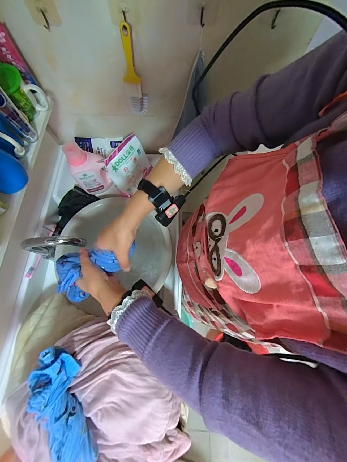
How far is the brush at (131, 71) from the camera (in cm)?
48.6
